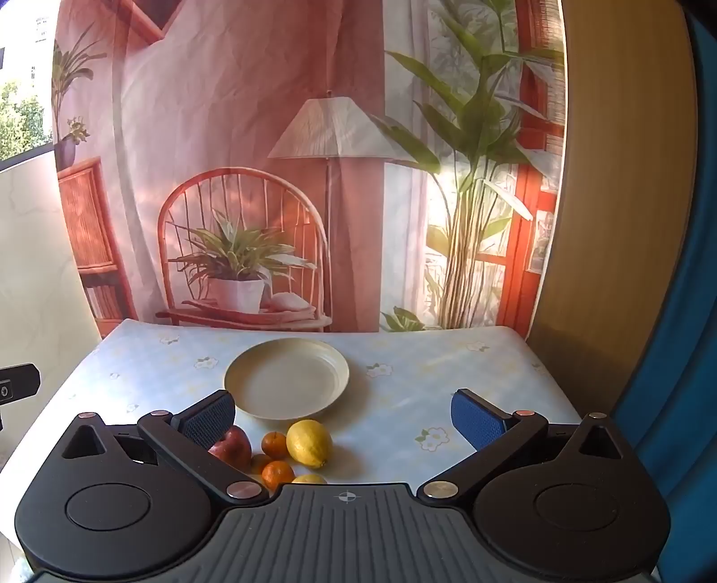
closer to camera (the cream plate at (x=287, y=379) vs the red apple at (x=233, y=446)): The red apple.
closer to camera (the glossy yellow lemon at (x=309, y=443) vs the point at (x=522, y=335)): The glossy yellow lemon at (x=309, y=443).
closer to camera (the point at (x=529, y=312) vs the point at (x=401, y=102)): The point at (x=401, y=102).
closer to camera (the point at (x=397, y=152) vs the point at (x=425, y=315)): The point at (x=397, y=152).
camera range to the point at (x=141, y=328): 0.680 metres.
